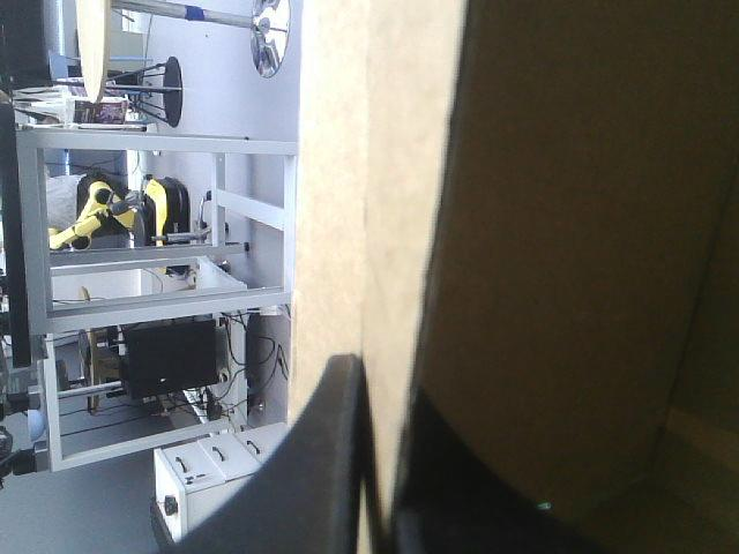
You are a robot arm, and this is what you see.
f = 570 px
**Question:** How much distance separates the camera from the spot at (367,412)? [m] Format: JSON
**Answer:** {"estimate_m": 0.101}

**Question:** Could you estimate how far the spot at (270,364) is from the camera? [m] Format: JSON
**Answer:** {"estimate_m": 2.580}

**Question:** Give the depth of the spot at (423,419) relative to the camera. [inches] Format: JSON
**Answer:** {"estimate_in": 3.5}

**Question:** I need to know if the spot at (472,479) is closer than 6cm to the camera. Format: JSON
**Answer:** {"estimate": false}

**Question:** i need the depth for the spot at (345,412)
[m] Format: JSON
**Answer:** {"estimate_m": 0.092}

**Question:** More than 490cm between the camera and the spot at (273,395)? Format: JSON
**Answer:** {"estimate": false}

